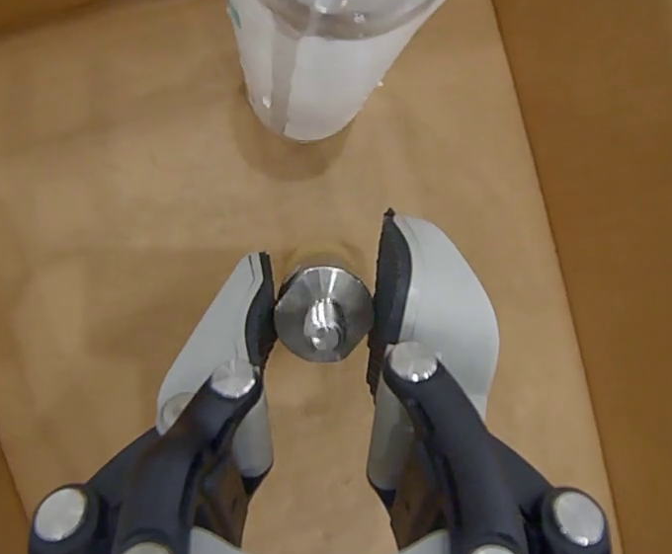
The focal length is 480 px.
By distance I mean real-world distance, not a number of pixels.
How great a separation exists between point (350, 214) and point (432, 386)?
90 mm

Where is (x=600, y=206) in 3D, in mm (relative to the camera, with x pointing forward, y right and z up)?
(147, 84, 22)

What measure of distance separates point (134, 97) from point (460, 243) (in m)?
0.122

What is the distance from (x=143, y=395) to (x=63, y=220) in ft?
0.208

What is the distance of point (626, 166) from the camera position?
0.133m

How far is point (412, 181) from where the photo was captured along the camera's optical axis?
0.544 feet

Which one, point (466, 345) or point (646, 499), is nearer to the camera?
point (466, 345)

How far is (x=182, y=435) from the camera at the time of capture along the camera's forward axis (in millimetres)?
79

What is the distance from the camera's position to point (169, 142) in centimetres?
15.5

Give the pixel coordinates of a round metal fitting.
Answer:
(317,324)

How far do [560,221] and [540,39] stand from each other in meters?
0.063

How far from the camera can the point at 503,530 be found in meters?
0.064

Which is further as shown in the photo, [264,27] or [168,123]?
[168,123]

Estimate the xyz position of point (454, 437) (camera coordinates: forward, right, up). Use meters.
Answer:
(0.077, 0.019, -0.026)

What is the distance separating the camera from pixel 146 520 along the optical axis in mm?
65

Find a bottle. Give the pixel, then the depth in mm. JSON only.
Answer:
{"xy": [337, 1], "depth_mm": 67}

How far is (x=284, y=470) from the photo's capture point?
16.8cm

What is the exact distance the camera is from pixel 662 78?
113mm

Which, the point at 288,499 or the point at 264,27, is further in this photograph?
the point at 288,499
